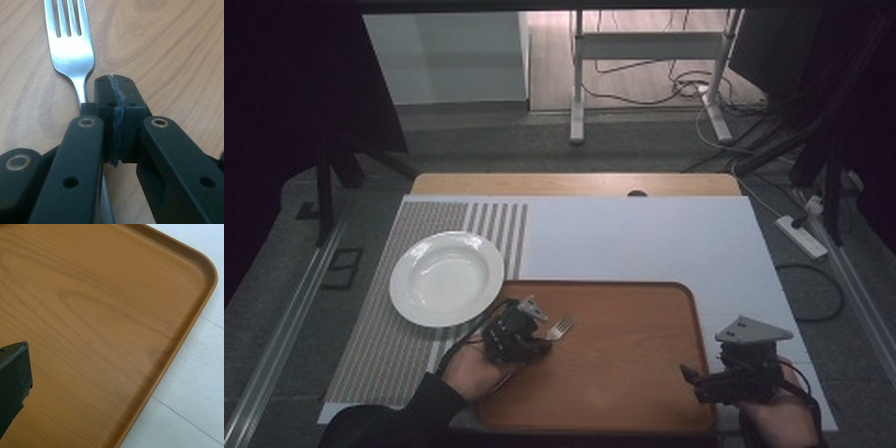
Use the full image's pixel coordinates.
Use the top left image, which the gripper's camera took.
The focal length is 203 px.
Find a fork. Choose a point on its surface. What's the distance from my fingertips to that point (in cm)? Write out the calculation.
Where the fingertips would meet: at (107, 103), depth ≈ 10.8 cm
Fork: at (70, 44), depth ≈ 11.3 cm
Ahead = object depth − fingertip depth = 11.3 − 10.8 = 0.5 cm
Right of the fingertips ≈ -2.0 cm
Down from the fingertips ≈ -3.3 cm
Distance = √(ahead² + right² + down²) = √(0.5² + (-2.0)² + (-3.3)²) = 3.9 cm
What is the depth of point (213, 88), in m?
0.125
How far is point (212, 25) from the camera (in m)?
0.133
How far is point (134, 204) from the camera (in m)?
0.106
